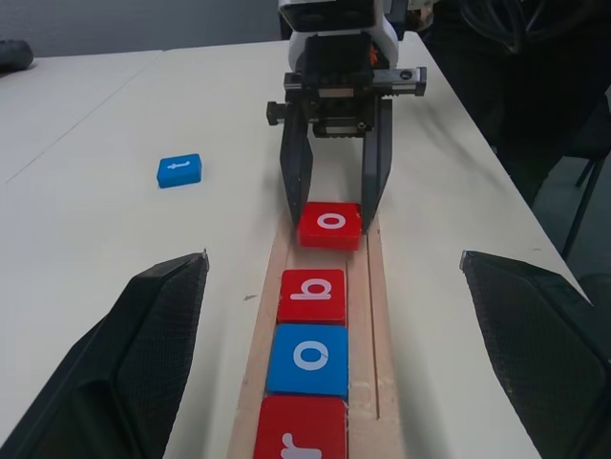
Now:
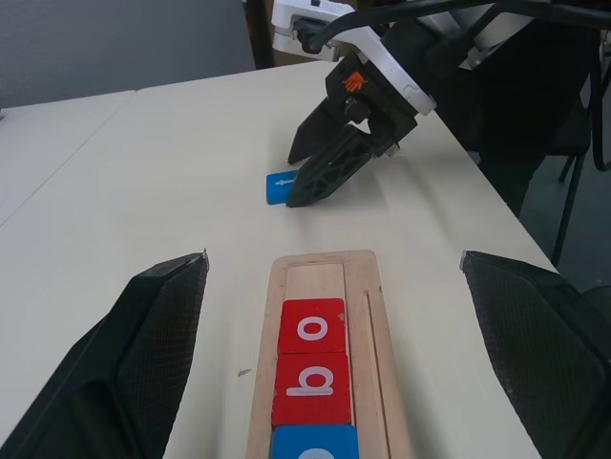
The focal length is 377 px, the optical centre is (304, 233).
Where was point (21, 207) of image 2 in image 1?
[48, 150]
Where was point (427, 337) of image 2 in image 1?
[415, 290]
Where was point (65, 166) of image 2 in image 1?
[91, 116]
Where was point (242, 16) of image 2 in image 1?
out of view
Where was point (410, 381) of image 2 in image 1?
[395, 325]
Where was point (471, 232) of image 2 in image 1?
[470, 205]
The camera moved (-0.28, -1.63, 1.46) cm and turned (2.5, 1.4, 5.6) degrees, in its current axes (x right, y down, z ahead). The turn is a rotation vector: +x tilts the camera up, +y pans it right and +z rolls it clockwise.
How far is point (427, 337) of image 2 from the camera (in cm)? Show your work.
Match in image 1: (415, 290)
Lens distortion: small
Without the rotation = (415, 290) rotated by (-2.5, -1.4, -5.6) degrees = (412, 296)
Shift in y = 296 - 337 = -41 px
Pixels from centre = 296 - 233 = 63 px
Depth = (focal length × move down - pixels from centre × move ahead) / shift = (377 × (-1.63) - 63 × 1.46) / (-41) = (-614.51 - 91.98) / (-41) = -706.49 / (-41) = 17.2 cm
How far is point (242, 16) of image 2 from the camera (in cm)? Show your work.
Match in image 1: out of view, so can't triangulate
Estimated depth ≈ 81.6 cm
